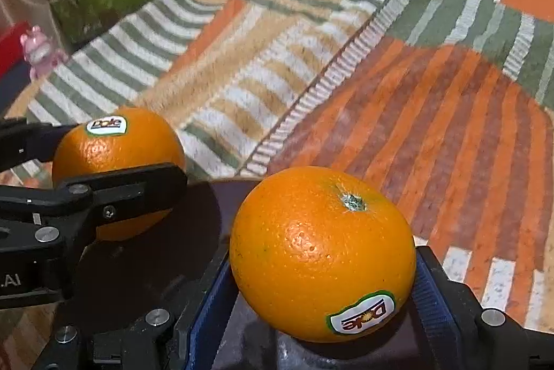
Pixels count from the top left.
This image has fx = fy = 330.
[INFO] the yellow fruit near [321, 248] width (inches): 2
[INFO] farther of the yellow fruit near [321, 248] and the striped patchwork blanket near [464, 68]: striped patchwork blanket
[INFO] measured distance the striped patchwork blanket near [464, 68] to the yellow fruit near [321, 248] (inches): 8
